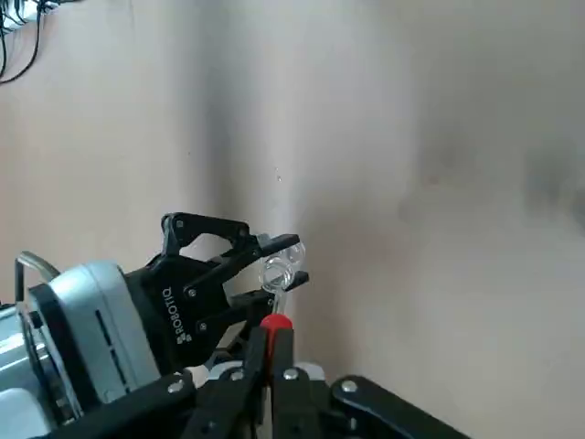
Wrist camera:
What's the camera depth reading for the point at (532,297)?
Answer:
14 inches
What's the camera depth reading for the point at (210,150)?
Answer:
21 inches
What's the camera depth reading for the point at (516,81)?
Answer:
13 inches
What's the camera depth reading for the point at (559,47)?
Answer:
12 inches
What's the camera depth reading for the point at (49,130)?
Answer:
30 inches
What's the camera depth reading for the point at (378,130)?
Answer:
16 inches
distance from the point at (210,150) to the point at (559,47)?
Answer:
17 inches
If I drew a straight line from the point at (90,277) to the point at (378,130), how long would it be?
Answer:
13 inches
